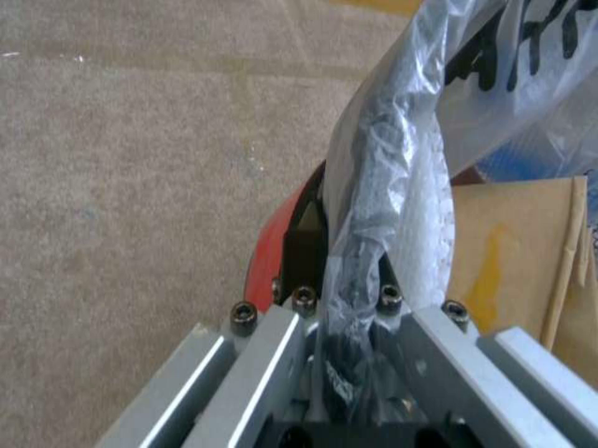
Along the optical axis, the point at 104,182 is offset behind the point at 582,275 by 29.6 cm.
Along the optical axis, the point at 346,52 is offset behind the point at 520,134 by 65.9 cm.
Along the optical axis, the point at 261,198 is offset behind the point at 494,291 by 36.4 cm.
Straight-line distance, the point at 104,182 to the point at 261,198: 23.5 cm.
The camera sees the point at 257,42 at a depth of 70.5 cm.
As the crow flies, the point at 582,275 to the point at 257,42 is 69.2 cm.
